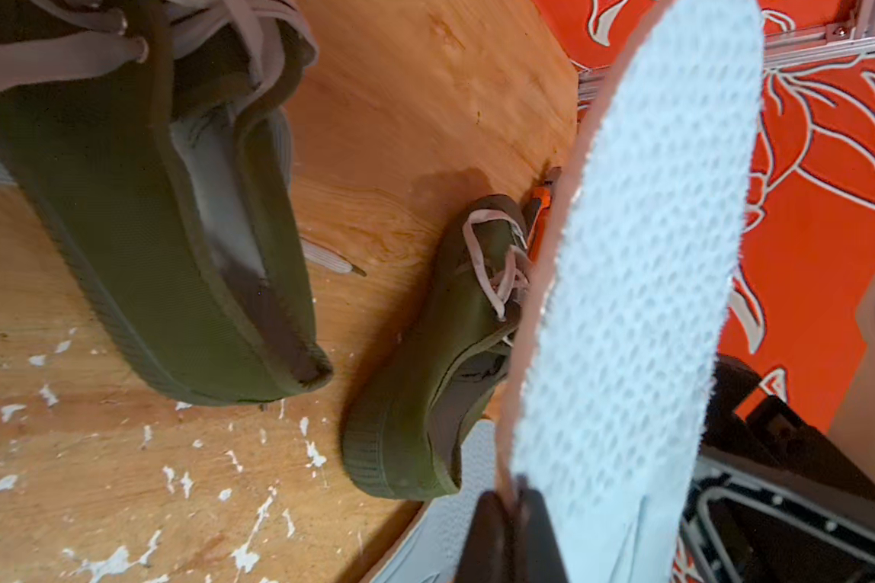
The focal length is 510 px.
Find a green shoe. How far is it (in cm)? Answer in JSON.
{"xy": [422, 400], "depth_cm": 30.8}
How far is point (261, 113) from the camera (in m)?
0.19
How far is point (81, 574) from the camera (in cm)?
19.7
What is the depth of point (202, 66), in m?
0.17
